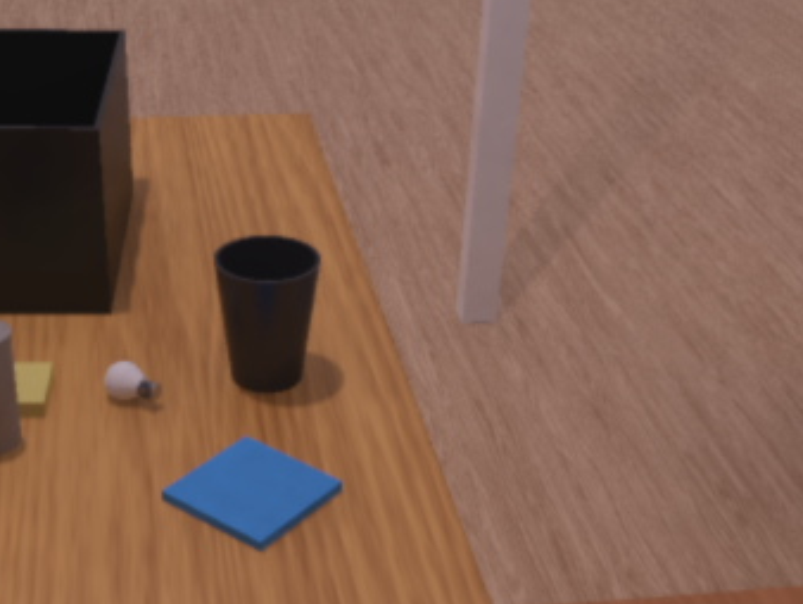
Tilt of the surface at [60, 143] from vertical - 0 degrees
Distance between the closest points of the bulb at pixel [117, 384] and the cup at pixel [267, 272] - 0.06 m
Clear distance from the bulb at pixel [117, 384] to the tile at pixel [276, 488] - 0.08 m
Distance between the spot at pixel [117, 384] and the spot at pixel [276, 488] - 0.17 m
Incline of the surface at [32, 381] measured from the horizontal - 0 degrees
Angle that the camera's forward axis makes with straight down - 62 degrees
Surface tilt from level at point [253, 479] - 0 degrees
